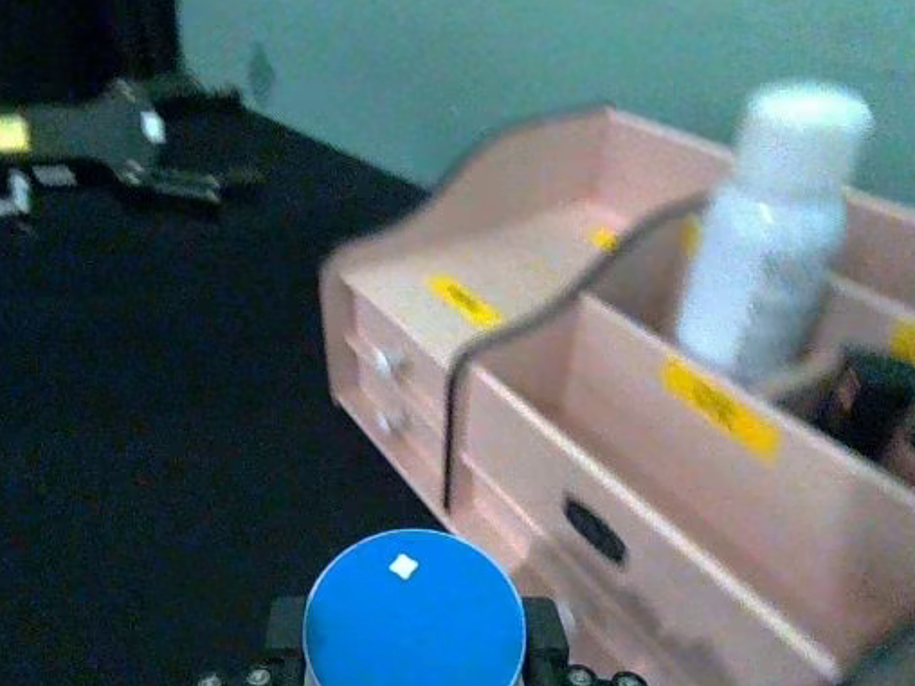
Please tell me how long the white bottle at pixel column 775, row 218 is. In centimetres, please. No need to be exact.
10 cm or so.
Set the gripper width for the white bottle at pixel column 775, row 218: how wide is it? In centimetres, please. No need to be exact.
It measures about 4 cm.
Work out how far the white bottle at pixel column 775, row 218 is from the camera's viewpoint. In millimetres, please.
Depth: 227 mm.
